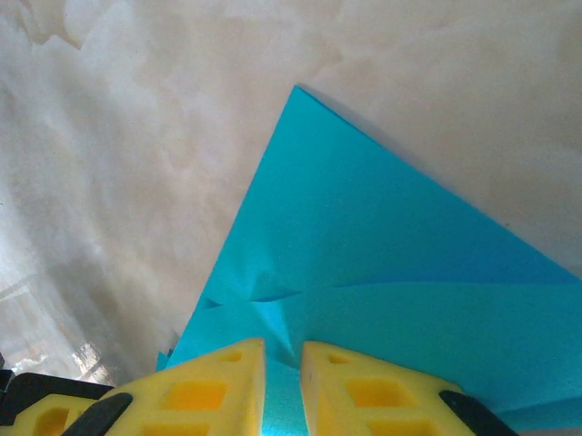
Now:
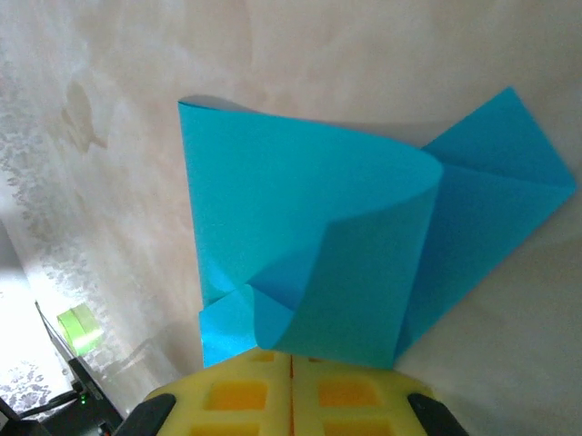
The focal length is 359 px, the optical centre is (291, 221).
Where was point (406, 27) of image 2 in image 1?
[531, 43]
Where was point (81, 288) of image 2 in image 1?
out of view
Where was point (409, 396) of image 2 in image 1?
on the gripper
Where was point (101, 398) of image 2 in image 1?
out of view
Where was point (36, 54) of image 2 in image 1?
out of view
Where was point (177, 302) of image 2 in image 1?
[128, 242]
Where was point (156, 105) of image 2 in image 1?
[180, 22]
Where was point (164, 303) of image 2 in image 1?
[107, 240]
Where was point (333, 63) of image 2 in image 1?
[436, 50]
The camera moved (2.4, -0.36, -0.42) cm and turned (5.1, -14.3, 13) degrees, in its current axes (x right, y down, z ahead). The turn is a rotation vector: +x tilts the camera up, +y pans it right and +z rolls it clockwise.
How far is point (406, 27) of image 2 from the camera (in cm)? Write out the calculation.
In image 1: (531, 43)
Lens distortion: small
With the camera's turn undone = (531, 43) rotated by (-5.1, 14.3, -13) degrees = (615, -19)
Parallax in x = 615 - 406 = 209 px
Pixels from centre = 615 - 291 = 324 px
Depth = (focal length * move right - pixels from centre * move ahead) / parallax = (359 * 2.4 - 324 * (-0.42)) / 209 = (861.6 - (-136.08)) / 209 = 997.68 / 209 = 4.8 cm
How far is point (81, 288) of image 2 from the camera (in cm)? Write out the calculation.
In image 1: out of view, so can't triangulate
Depth by eye: about 27.8 cm
